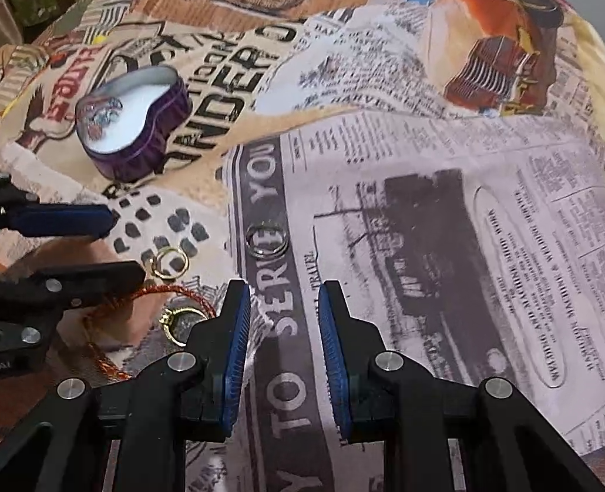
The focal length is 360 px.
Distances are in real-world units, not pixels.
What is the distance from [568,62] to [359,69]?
0.360 meters

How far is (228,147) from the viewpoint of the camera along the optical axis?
240mm

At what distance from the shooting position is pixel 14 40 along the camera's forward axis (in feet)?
3.697

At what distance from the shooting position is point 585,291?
0.178 m

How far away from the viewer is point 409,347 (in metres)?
0.160

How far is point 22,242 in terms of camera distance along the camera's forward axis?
0.707 feet

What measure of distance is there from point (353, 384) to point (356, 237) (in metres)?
0.120

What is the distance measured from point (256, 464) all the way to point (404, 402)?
0.077 meters

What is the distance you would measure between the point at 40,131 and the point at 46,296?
0.859ft

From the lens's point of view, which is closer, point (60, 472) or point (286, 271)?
point (60, 472)

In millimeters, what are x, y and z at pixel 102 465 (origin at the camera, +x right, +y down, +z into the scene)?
(-43, 51, 61)

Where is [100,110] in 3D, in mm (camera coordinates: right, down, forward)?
(-174, -113, 261)

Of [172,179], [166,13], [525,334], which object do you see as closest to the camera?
[525,334]

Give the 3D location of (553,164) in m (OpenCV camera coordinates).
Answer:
(0.197, -0.056, 0.228)

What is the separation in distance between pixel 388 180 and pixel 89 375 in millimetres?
189

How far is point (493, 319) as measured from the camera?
173 mm

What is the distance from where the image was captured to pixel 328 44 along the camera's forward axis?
314mm

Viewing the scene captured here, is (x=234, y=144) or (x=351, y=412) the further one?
(x=234, y=144)

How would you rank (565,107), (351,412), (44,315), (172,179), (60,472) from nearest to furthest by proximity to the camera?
(60,472) → (351,412) → (44,315) → (172,179) → (565,107)

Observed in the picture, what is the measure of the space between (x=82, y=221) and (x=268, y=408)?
0.132m

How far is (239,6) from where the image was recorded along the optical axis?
447 mm

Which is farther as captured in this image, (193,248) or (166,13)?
(166,13)

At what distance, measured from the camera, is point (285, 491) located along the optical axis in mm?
109
